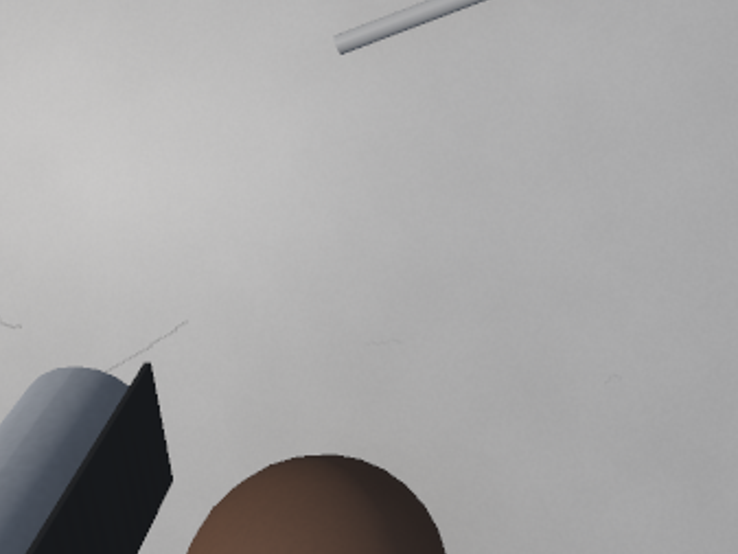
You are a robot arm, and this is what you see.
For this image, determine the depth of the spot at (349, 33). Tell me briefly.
6.9 inches or so.

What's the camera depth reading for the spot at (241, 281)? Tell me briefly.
Close to 7.5 inches.

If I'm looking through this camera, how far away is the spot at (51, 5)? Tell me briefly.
Depth: 7.7 inches.

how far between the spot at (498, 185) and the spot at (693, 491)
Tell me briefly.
2.5 inches

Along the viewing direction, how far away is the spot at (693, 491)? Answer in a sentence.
It's roughly 6.7 inches from the lens.

